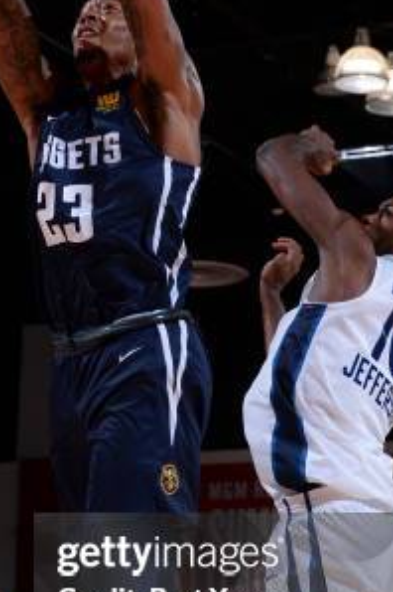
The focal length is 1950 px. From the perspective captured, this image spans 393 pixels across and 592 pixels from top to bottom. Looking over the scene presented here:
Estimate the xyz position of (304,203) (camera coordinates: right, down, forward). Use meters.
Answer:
(0.33, -0.28, 6.03)

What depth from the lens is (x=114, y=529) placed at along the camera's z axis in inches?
203

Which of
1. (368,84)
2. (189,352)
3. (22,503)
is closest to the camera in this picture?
(189,352)

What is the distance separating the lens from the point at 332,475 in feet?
19.5

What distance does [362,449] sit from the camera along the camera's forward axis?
19.7 ft

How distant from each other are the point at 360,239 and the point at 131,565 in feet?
4.86

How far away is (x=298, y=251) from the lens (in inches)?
258

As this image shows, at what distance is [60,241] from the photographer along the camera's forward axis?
17.9 feet

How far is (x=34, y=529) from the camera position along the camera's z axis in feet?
86.1

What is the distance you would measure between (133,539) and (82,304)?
2.35 feet

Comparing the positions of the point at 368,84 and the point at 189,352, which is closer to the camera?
the point at 189,352

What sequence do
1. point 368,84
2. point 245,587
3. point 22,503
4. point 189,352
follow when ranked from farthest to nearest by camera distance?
1. point 22,503
2. point 245,587
3. point 368,84
4. point 189,352

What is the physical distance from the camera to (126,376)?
5.30 meters

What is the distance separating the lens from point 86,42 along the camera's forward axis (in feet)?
18.6

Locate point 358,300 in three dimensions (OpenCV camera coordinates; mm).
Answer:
(502, 16, 6091)

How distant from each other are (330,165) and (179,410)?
3.49ft

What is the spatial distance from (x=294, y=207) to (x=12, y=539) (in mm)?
21191

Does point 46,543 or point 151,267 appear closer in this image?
point 151,267

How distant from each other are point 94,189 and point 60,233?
0.16 m

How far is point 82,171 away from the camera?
5.54m

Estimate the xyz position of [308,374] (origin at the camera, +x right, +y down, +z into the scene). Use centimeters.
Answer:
(35, 24, 603)

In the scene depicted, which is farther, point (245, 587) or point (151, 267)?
point (245, 587)

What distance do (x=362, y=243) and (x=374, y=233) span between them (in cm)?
31
